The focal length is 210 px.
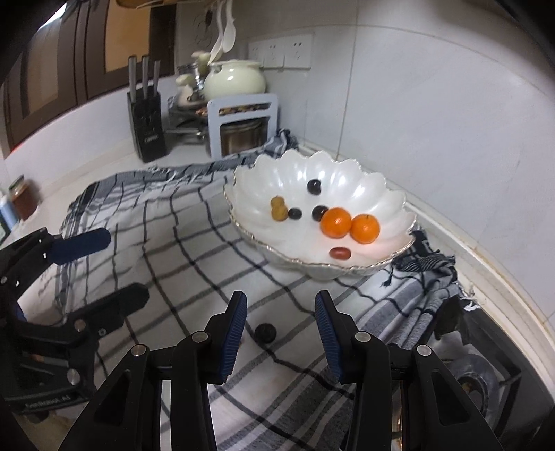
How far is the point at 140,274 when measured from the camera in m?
0.247

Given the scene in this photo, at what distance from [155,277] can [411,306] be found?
0.338m

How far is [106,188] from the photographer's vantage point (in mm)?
412

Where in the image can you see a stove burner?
(479, 378)

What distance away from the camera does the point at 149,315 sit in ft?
0.686

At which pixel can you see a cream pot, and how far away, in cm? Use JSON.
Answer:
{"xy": [236, 82], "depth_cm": 38.5}

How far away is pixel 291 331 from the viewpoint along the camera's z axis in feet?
0.690

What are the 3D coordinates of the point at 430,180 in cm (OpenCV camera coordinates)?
(25.6, -10.0, 29.2)

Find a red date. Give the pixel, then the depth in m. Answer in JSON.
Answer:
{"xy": [340, 253], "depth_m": 0.276}

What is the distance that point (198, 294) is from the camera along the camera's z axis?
24.0cm

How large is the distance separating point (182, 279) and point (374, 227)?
27.3 centimetres

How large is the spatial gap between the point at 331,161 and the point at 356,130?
0.085m

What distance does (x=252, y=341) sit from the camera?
0.201m

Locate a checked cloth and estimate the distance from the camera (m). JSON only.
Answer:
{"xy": [180, 250], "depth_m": 0.286}

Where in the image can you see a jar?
(23, 198)

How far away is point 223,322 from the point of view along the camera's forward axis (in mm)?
89

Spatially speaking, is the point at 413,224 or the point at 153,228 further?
the point at 153,228

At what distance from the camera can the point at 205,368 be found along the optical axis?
0.062 metres

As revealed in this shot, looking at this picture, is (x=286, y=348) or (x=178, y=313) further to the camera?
(x=178, y=313)

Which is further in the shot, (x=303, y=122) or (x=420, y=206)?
(x=303, y=122)

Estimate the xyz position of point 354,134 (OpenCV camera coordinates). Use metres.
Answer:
(0.147, -0.210, 0.374)

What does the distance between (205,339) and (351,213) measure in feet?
1.102

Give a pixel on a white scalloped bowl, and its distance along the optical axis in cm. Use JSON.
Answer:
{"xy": [392, 201], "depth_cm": 32.2}
